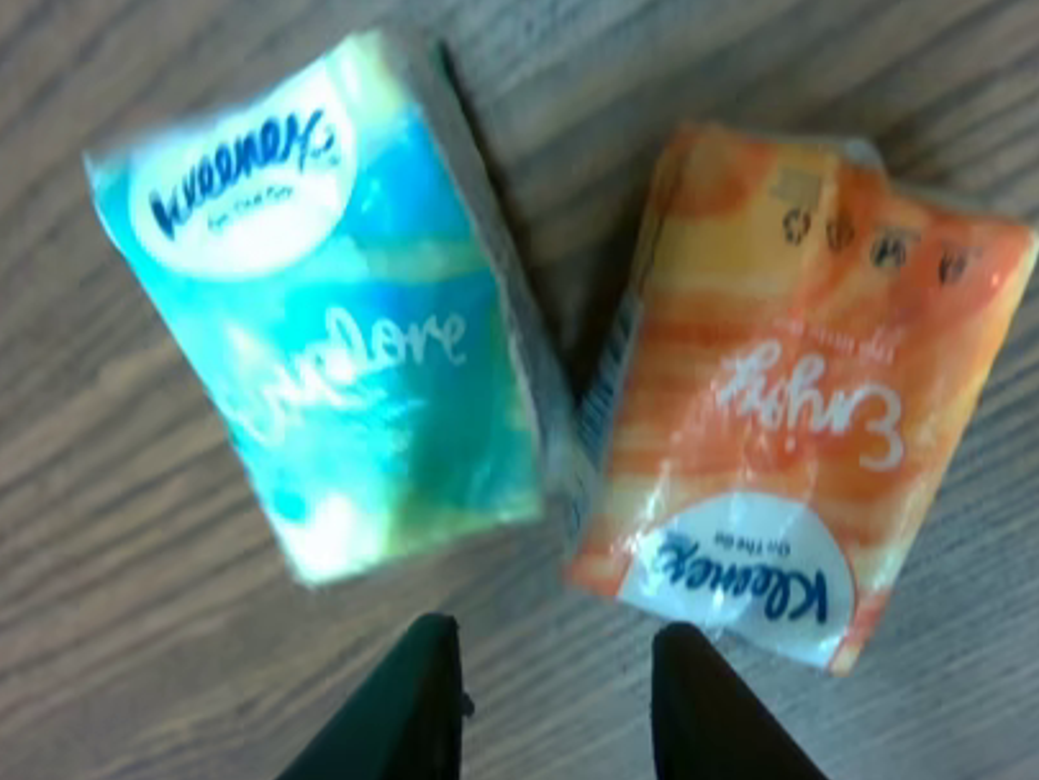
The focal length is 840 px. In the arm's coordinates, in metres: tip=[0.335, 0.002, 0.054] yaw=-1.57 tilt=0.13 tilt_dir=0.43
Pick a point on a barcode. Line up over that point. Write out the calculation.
Barcode: pixel (599, 411)
Where the gripper would land: (577, 512)
Error right in the picture ≈ 0.003 m
Error up in the picture ≈ 0.014 m
Picture right, in the arm's axes = (cos(yaw), sin(yaw)) = (cos(-1.57), sin(-1.57)) = (0.001, -1.000)
Picture up, in the arm's axes = (-sin(yaw), cos(yaw)) = (1.000, 0.001)
Move = error right * picture right + error up * picture up = 0.003 * (0.001, -1.000) + 0.014 * (1.000, 0.001) = (0.014, -0.003) m
New position = tip + move = (0.335, 0.002) + (0.014, -0.003) = (0.349, -0.001) m
Length of the move = sqrt(0.014^2 + (-0.003)^2) = 0.014 m
Lined up to begin with (within 0.02 m)? 0.014 < 0.02, so yes
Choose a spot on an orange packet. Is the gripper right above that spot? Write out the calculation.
Orange packet: pixel (819, 304)
Where the gripper would land: (577, 512)
Error right in the picture ≈ 0.033 m
Error up in the picture ≈ 0.034 m
Picture right, in the arm's axes = (cos(yaw), sin(yaw)) = (cos(-1.57), sin(-1.57)) = (0.001, -1.000)
Picture up, in the arm's axes = (-sin(yaw), cos(yaw)) = (1.000, 0.001)
Move = error right * picture right + error up * picture up = 0.033 * (0.001, -1.000) + 0.034 * (1.000, 0.001) = (0.034, -0.033) m
New position = tip + move = (0.335, 0.002) + (0.034, -0.033) = (0.369, -0.031) m
Length of the move = sqrt(0.034^2 + (-0.033)^2) = 0.047 m
Lined up (within 0.02 m)? 0.047 >= 0.02, so no
